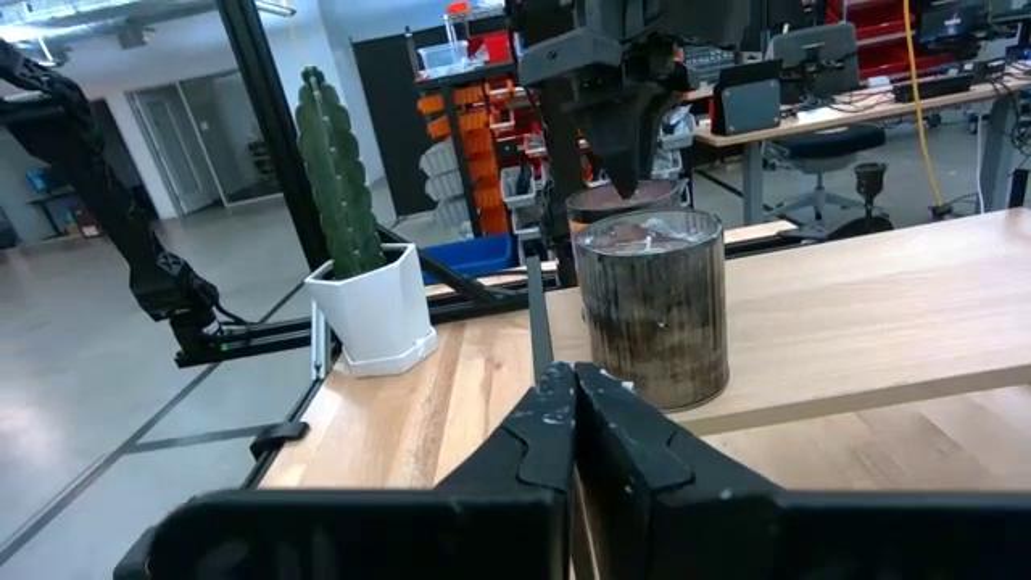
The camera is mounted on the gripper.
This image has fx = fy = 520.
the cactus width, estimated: 66 millimeters
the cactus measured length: 241 millimeters
